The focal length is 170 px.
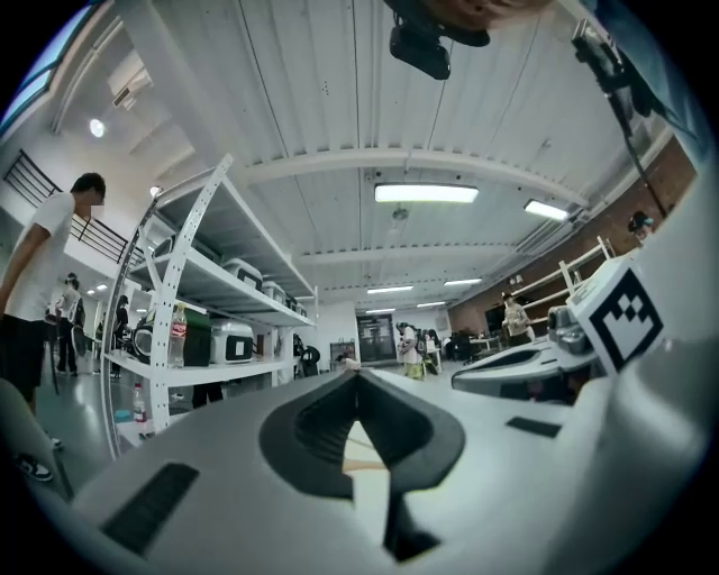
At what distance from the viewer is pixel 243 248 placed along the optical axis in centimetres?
110.3

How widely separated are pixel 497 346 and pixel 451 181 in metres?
5.23

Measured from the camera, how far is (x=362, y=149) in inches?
53.32

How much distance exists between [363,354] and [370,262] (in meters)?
3.04

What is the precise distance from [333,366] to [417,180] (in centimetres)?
519.3

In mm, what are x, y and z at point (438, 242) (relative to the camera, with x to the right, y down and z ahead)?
(1552, -912, 3033)

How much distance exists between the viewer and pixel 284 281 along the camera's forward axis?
1734 mm

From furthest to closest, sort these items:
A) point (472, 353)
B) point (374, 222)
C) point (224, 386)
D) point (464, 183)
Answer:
point (472, 353), point (224, 386), point (374, 222), point (464, 183)

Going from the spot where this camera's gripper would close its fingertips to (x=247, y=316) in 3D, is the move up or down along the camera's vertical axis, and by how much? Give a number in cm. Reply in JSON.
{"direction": "down", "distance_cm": 19.9}

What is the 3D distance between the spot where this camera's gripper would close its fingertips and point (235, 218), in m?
1.12

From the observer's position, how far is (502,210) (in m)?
2.15

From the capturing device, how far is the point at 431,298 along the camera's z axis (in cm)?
511.6

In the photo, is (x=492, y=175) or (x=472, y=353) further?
(x=472, y=353)

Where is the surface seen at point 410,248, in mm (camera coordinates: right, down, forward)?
(1007, -780, 3144)

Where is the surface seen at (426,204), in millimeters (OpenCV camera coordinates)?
(957, -1190, 2151)

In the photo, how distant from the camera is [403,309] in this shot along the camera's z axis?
544.0 cm

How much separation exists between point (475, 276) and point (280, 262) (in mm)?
5209

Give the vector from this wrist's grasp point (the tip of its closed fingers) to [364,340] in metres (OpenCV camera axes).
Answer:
(0.183, 1.598, 5.116)

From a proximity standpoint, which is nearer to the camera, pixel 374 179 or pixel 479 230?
pixel 374 179

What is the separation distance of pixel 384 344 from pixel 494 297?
372.5cm

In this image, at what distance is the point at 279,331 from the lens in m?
2.16

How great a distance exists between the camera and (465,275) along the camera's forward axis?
14.786 feet

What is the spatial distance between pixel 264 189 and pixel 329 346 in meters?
4.61

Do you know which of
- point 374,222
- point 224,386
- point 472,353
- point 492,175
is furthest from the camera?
point 472,353

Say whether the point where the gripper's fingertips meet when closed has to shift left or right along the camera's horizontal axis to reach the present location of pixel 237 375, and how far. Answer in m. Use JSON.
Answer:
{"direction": "left", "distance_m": 0.549}

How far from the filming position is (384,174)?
1685mm

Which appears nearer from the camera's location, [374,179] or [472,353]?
[374,179]
